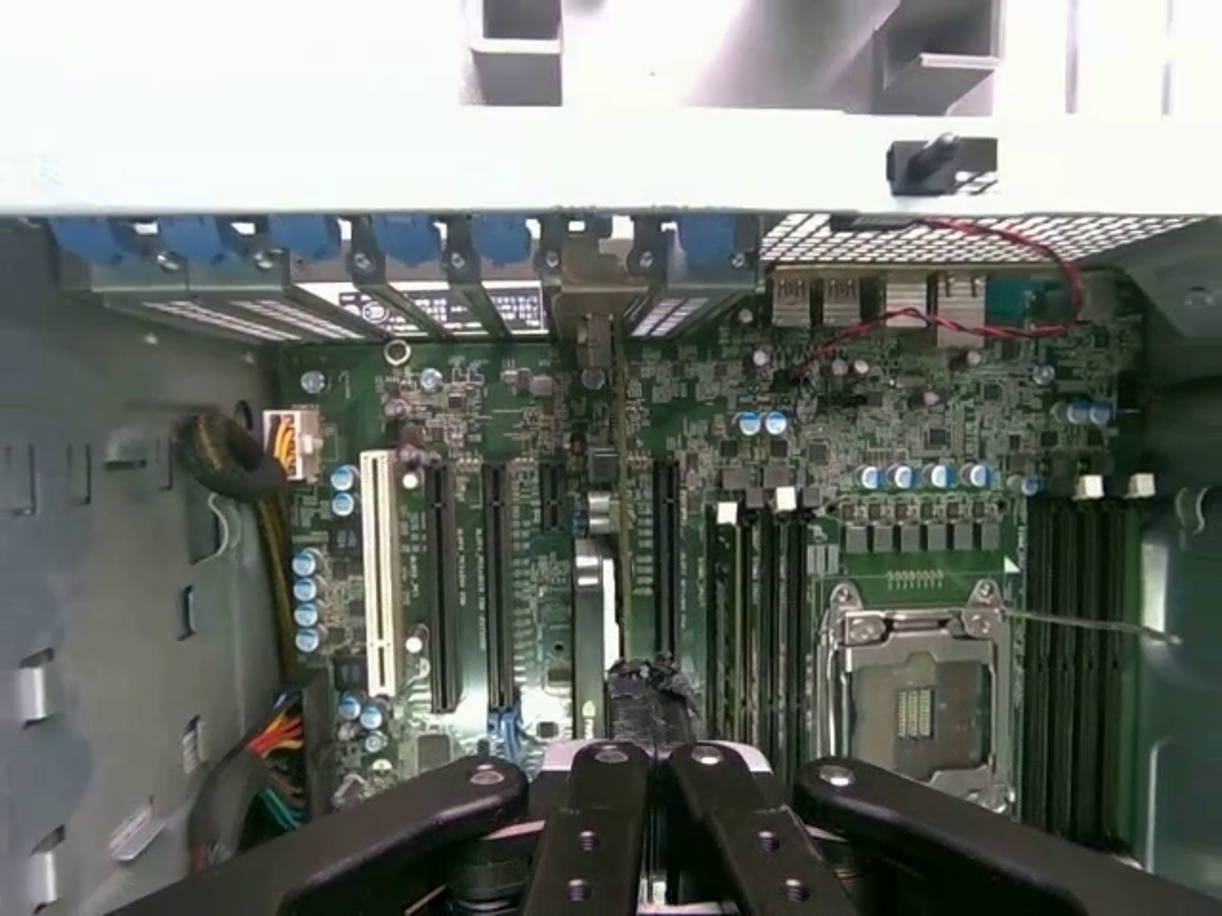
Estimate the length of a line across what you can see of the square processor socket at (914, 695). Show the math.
Actual size ≈ 7.5 cm
Edge pixels: (820, 695), (1009, 695)
Size in pixels = 1009 - 820 = 189 px
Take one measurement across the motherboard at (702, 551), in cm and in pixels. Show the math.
Actual size ≈ 27.4 cm
Edge pixels: (295, 548), (1026, 554)
Size in pixels = √((1026 - 295)² + (554 - 548)²) = 731 px
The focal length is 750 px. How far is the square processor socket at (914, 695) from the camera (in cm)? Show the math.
Distance = focal length × actual size / size in pixels = 750 × 7.5 / 189 = 29.8 cm
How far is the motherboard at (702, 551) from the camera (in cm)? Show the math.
Distance = focal length × actual size / size in pixels = 750 × 27.4 / 731 = 28.1 cm
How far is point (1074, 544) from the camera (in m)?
0.287
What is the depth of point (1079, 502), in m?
0.278
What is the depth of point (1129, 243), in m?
0.219
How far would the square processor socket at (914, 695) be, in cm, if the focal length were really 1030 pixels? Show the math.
Distance = focal length × actual size / size in pixels = 1030 × 7.5 / 189 = 40.9 cm
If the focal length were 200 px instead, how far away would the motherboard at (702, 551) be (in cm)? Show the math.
Distance = focal length × actual size / size in pixels = 200 × 27.4 / 731 = 7.5 cm
